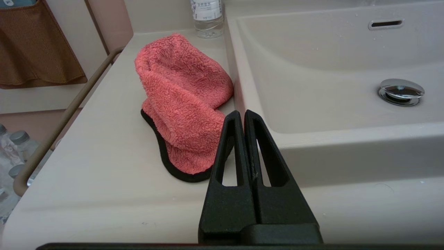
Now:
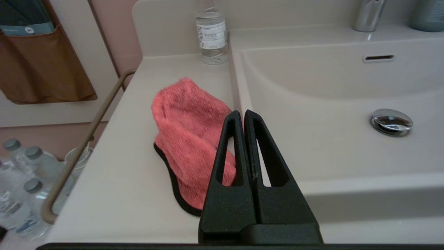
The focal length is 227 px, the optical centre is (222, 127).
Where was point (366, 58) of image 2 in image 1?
[372, 25]
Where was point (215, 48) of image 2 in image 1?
[209, 18]
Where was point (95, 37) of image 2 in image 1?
[81, 12]
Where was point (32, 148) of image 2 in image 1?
[18, 133]
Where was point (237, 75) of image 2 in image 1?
[233, 38]
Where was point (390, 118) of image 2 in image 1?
[399, 88]
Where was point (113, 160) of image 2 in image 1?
[97, 130]
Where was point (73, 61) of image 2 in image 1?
[59, 39]
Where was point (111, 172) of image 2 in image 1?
[93, 142]
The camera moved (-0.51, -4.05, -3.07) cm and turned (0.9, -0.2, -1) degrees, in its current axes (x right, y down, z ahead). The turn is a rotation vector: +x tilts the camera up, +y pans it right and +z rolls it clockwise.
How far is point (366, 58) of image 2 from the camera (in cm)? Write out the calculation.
Match in image 1: (372, 25)
Lens distortion: small
Corrected for the turn = (372, 25) rotated by (-0.9, 0.2, 1) degrees = (374, 32)
Shift in y = 32 - 58 = -26 px
Pixels from centre = 32 - 127 = -95 px
Depth = (focal length * move down - pixels from centre * move ahead) / shift = (227 * (-4.05) - (-95) * (-3.07)) / (-26) = (-919.35 - 291.65) / (-26) = -1211 / (-26) = 46.6 cm
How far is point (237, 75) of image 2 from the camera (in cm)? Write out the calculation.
Match in image 1: (233, 38)
Lens distortion: small
Corrected for the turn = (233, 38) rotated by (-0.9, 0.2, 1) degrees = (235, 42)
Shift in y = 42 - 75 = -33 px
Pixels from centre = 42 - 127 = -85 px
Depth = (focal length * move down - pixels from centre * move ahead) / shift = (227 * (-4.05) - (-85) * (-3.07)) / (-33) = (-919.35 - 260.95) / (-33) = -1180.3 / (-33) = 35.8 cm
